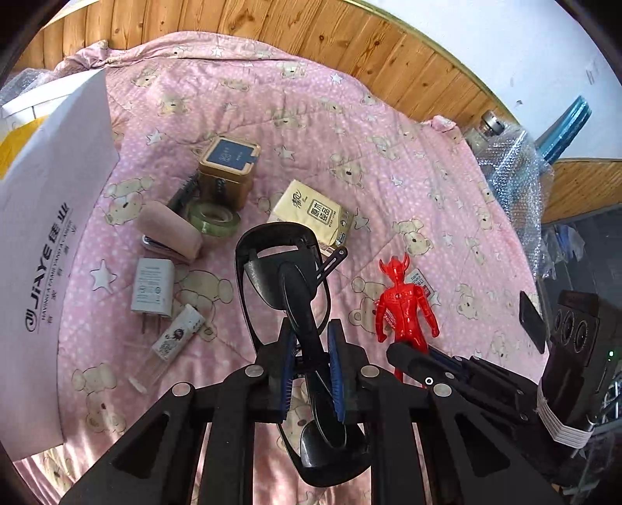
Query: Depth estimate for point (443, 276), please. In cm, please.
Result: I'd say 28.8 centimeters.
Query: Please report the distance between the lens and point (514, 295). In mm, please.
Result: Maybe 369 millimeters.
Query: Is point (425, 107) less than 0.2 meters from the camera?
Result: Nope.
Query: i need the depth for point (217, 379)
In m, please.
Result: I'd estimate 0.154 meters.
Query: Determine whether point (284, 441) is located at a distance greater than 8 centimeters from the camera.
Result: Yep.
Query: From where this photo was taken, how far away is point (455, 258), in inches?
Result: The depth is 12.5 inches.
